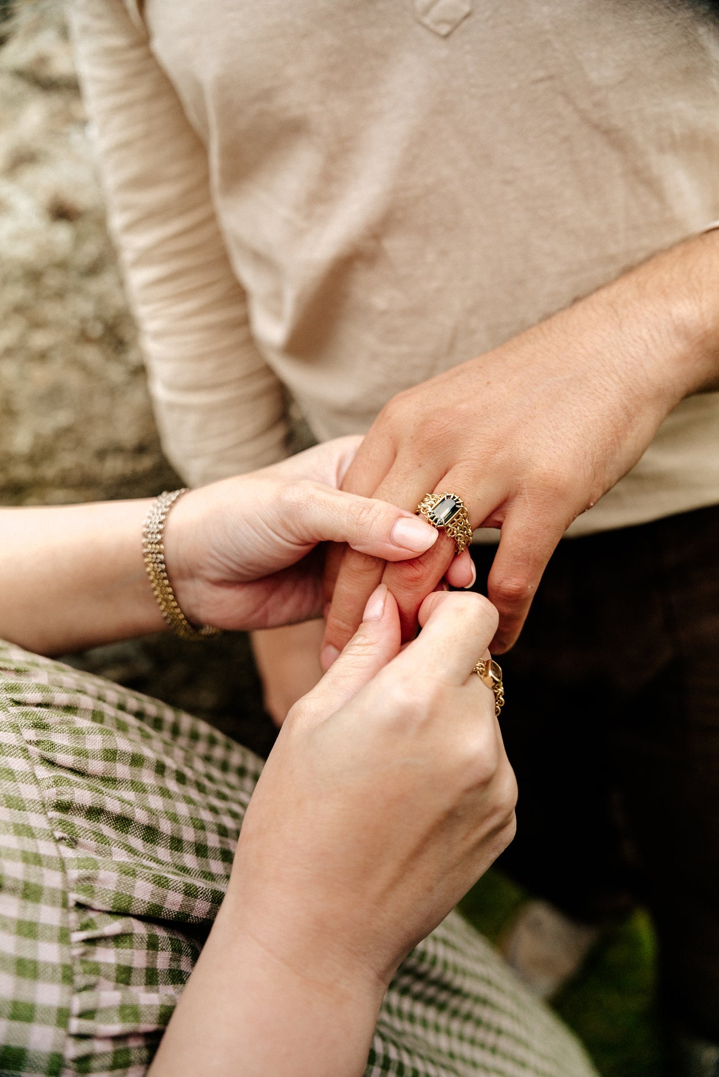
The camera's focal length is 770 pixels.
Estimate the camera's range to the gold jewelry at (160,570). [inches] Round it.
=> 12
